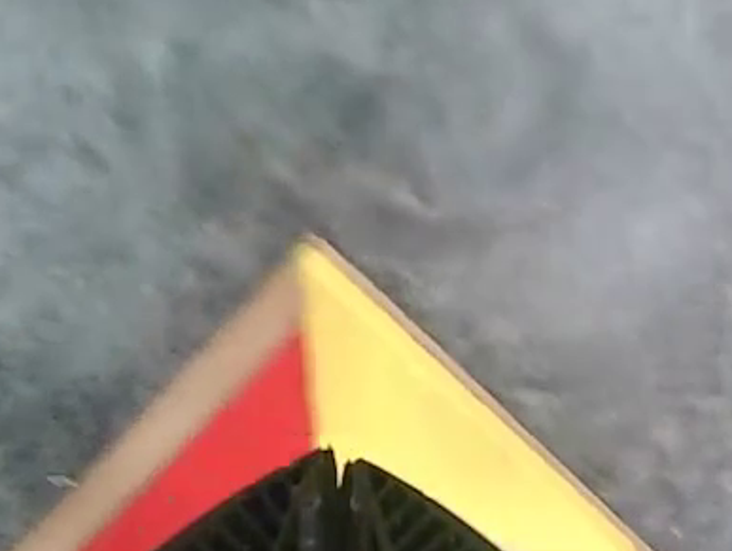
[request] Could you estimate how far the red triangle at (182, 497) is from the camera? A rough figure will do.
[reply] 195 mm
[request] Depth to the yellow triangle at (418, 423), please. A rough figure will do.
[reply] 192 mm
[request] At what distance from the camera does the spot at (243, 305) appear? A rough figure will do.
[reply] 187 mm
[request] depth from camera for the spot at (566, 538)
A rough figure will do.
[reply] 203 mm
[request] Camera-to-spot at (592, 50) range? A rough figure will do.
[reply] 174 mm
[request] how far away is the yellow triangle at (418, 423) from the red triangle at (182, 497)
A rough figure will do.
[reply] 57 mm
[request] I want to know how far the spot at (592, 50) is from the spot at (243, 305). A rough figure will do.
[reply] 89 mm
